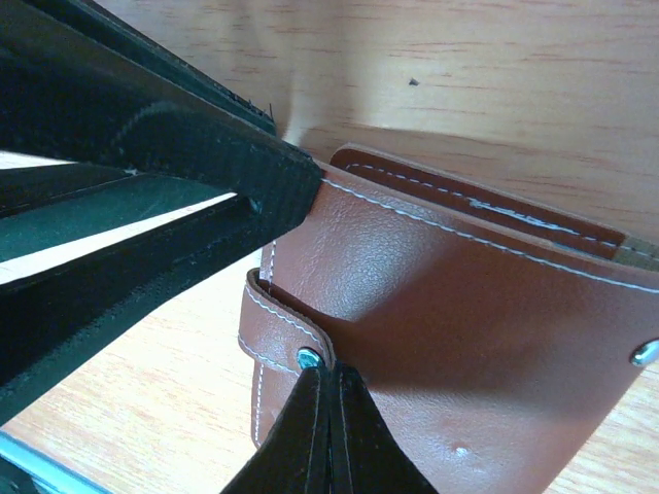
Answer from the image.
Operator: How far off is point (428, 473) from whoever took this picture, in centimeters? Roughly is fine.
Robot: 10 centimeters
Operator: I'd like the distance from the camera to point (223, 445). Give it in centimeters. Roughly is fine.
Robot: 18 centimeters
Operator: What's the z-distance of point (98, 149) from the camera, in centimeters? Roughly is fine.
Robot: 4 centimeters
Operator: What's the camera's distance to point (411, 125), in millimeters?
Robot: 81 millimeters
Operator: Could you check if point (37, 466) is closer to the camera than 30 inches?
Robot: yes
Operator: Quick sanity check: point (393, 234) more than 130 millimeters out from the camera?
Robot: no
